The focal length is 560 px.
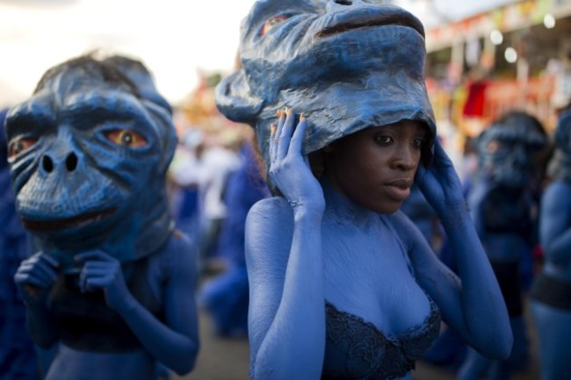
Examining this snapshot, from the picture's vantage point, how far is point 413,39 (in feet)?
4.83

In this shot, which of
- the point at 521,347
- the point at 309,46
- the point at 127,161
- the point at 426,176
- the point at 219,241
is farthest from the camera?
the point at 219,241

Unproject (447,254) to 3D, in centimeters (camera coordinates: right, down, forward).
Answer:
(137, 55, 473)

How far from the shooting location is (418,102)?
57.5 inches

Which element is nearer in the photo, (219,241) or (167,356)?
(167,356)

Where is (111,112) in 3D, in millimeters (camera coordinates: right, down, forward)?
(-640, -284, 2061)

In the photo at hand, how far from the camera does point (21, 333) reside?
2.74 metres

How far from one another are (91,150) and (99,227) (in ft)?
0.92

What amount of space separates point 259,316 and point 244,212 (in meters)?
4.31

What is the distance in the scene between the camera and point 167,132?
2.25m

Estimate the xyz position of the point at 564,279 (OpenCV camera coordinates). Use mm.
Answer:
(1601, 514, 3223)

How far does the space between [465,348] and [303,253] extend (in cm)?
393

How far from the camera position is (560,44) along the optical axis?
916 cm

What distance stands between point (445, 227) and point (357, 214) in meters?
0.28

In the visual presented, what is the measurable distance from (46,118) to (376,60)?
1257 mm

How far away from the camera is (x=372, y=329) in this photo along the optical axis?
4.81 ft

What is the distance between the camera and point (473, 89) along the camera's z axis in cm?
932

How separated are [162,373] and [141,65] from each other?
5.74 feet

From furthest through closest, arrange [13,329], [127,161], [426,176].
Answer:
[13,329]
[127,161]
[426,176]

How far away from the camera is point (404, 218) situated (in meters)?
1.88

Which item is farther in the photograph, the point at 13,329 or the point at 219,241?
the point at 219,241

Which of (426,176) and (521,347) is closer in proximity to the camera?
(426,176)

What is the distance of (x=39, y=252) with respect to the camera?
6.92ft
